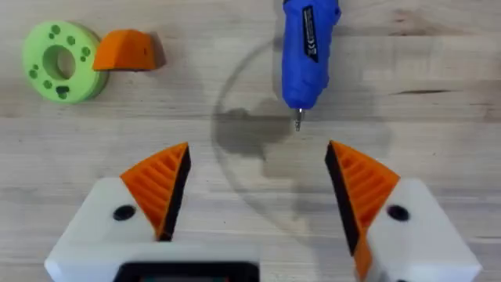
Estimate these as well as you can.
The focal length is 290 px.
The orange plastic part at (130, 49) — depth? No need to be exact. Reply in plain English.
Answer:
The distance between the lens and the orange plastic part at (130, 49) is 10 inches.
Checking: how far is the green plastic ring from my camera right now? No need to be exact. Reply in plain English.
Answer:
Measured from the camera, the green plastic ring is 12 inches away.
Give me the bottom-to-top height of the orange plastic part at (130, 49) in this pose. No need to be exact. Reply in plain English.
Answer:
The orange plastic part at (130, 49) stands 3 inches high.
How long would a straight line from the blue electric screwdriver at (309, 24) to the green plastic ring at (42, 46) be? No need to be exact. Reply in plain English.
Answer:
The distance from the blue electric screwdriver at (309, 24) to the green plastic ring at (42, 46) is 11 inches.
